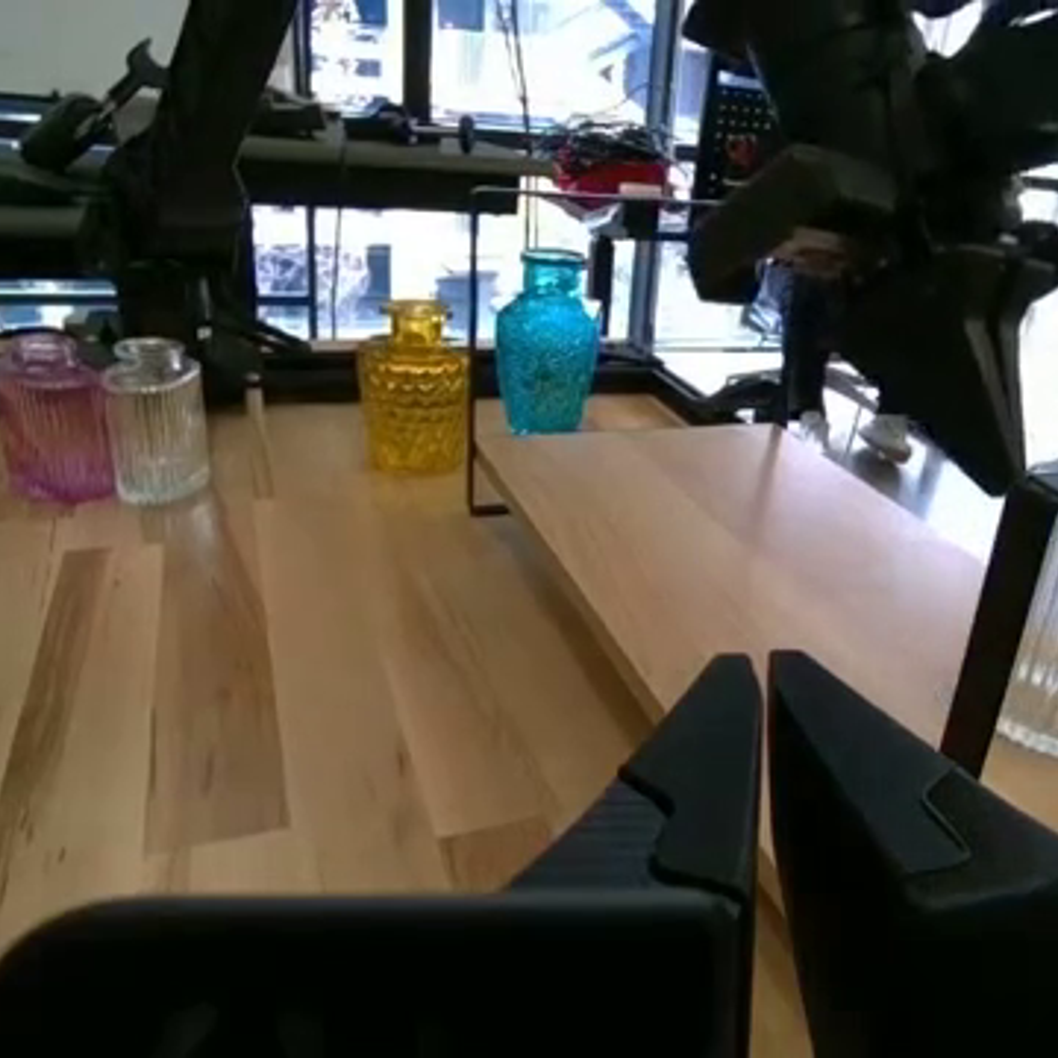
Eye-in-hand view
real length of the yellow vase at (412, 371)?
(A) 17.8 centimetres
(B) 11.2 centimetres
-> (B) 11.2 centimetres
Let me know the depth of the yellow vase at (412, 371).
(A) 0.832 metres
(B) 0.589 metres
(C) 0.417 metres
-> (B) 0.589 metres
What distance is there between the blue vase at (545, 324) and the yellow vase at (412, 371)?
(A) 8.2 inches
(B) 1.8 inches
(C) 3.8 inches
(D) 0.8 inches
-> (C) 3.8 inches
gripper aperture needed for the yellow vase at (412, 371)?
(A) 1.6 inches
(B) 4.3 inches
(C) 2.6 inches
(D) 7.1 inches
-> (C) 2.6 inches
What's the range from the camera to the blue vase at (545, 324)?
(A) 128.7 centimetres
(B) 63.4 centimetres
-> (B) 63.4 centimetres
